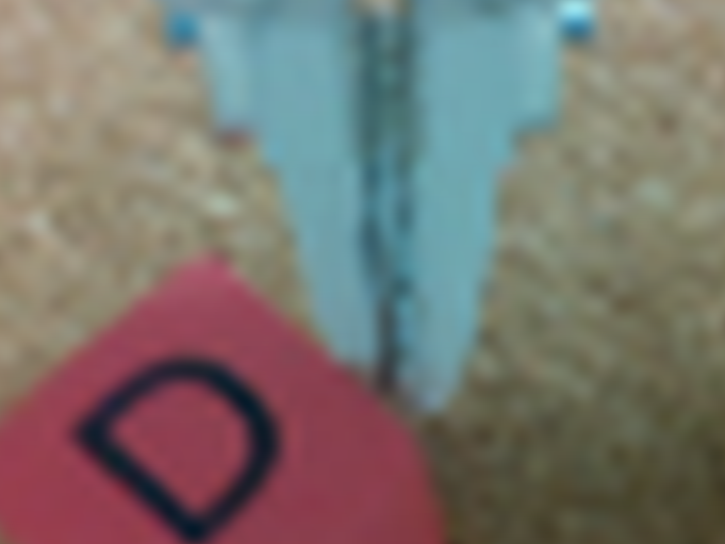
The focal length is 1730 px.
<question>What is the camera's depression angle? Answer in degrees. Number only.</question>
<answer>56</answer>
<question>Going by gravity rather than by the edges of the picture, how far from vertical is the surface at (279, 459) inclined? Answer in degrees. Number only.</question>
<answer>83</answer>
